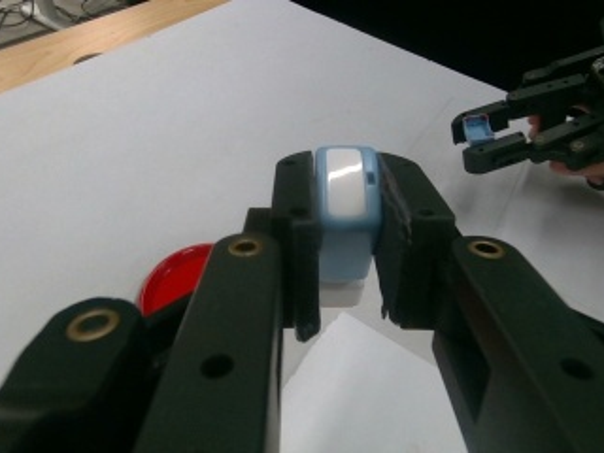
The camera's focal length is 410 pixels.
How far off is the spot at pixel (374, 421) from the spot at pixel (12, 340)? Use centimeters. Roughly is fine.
Approx. 19 cm.
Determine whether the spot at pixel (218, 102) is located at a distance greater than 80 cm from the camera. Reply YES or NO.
NO.
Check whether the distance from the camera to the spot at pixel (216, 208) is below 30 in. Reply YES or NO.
YES.
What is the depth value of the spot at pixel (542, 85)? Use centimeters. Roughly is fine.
Approx. 28 cm.
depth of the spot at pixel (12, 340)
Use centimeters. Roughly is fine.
Approx. 21 cm.
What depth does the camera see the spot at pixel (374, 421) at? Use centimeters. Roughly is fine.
Approx. 21 cm.
